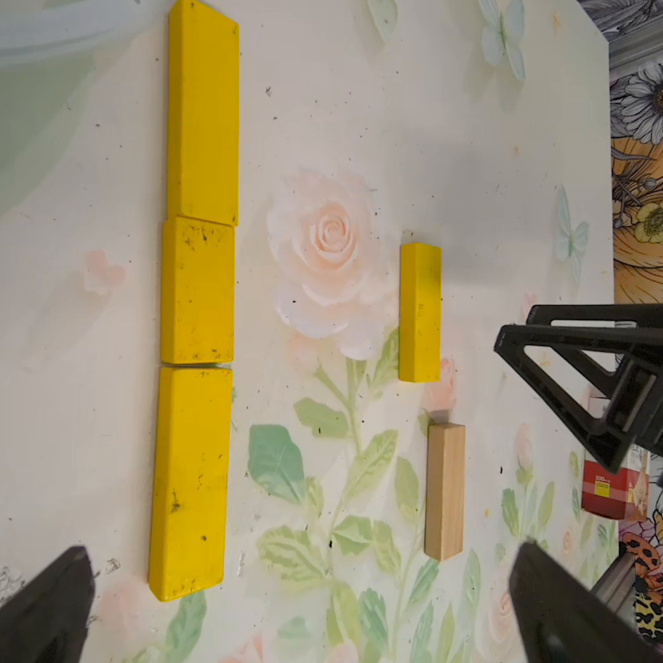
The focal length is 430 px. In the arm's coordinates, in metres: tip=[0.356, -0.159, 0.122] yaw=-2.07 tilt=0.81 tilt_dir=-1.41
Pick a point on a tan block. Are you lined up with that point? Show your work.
Tan block: at (445, 494)
Where the gripper would land if it went straight down: (142, 457)
Error right in the image ≈ 0.208 m
Error up in the image ≈ -0.061 m
Image right, in the arm's axes = (cos(yaw), sin(yaw)) = (cos(-2.07), sin(-2.07)) = (-0.479, -0.878)
Image up, in the arm's axes = (-sin(yaw), cos(yaw)) = (0.878, -0.479)
Move = error right × image right + error up × image up = 0.208 × (-0.479, -0.878) + (-0.061) × (0.878, -0.479) = (-0.153, -0.153) m
Goal = tip + move = (0.356, -0.159) + (-0.153, -0.153) = (0.203, -0.312) m
Distance to move = √((-0.153)² + (-0.153)²) = 0.216 m
Lined up (within 0.02 m)? 0.216 ≥ 0.02, so no
